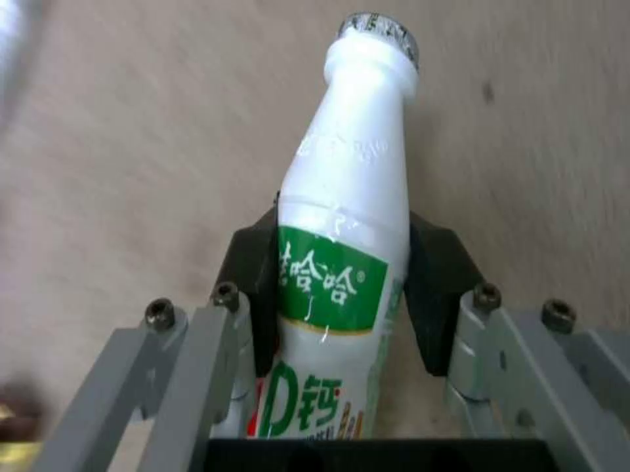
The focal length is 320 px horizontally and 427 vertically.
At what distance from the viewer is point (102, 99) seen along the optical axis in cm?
21.5

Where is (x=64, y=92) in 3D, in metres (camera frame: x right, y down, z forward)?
(-0.174, -0.076, 0.221)

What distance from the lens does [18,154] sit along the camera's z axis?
220 millimetres

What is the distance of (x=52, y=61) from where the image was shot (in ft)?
0.747

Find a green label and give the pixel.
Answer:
[342,261]

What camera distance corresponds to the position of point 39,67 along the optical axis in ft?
0.755

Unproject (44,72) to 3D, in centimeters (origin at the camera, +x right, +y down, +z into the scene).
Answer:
(-19.3, -8.8, 22.8)

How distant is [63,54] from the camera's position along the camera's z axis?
0.743 feet

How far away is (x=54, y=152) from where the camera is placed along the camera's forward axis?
215 millimetres

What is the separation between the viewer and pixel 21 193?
0.214 m

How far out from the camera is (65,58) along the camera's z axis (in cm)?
22.6
